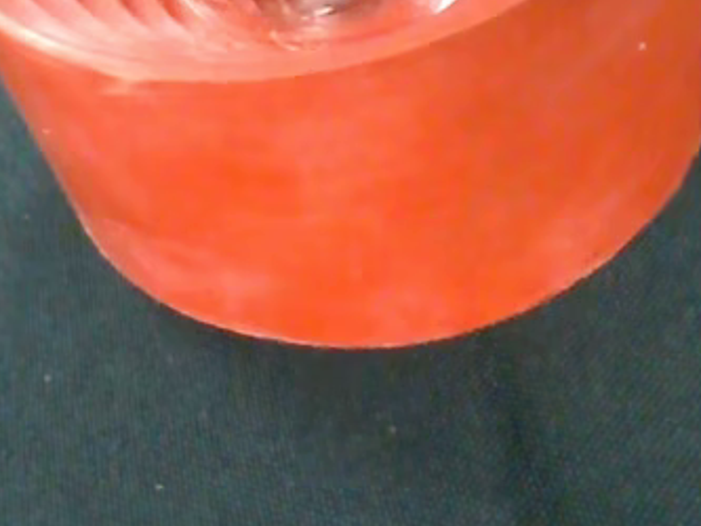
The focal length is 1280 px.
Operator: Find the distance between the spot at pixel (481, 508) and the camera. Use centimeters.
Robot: Depth: 14.5 cm.
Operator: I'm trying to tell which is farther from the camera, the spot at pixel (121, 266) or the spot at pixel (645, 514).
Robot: The spot at pixel (121, 266), I'd say.
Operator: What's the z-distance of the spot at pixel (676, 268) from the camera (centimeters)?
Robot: Looks like 15.8 cm.
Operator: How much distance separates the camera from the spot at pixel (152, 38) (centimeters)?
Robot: It's about 15.2 cm away.
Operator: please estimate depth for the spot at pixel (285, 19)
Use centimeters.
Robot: Estimated at 15.2 cm.
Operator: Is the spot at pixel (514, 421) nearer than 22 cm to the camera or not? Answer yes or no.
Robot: Yes.
